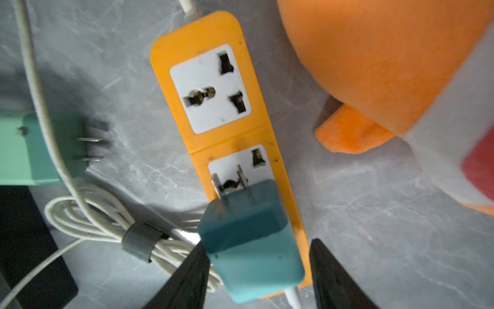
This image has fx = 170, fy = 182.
The planar move that aligns the end effector with the orange power strip at <197, 27> is 2.9 cm to the left and 10.0 cm up.
Counting only the direction the gripper points, the orange power strip at <197, 27> is ahead of the jaw tips by 3.7 cm.
To land the fingertips on the teal plug adapter at <250, 232>, translate the gripper 0.2 cm to the left, 2.4 cm up and 1.0 cm back.
You point straight at the orange plush toy at <374, 67> after moving 4.8 cm to the right and 8.5 cm up.
The gripper's remaining advance to be level with the orange plush toy at <374, 67> is 1.4 cm.
